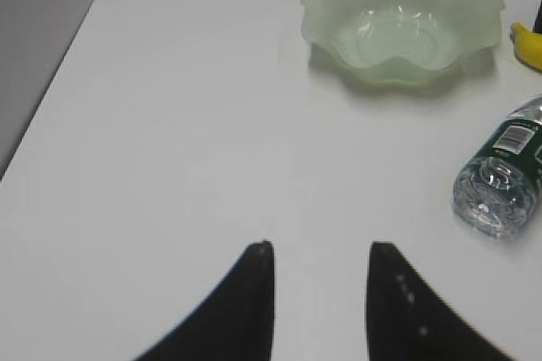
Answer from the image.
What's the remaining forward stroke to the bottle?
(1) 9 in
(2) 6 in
1

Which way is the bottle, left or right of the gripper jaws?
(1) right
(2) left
1

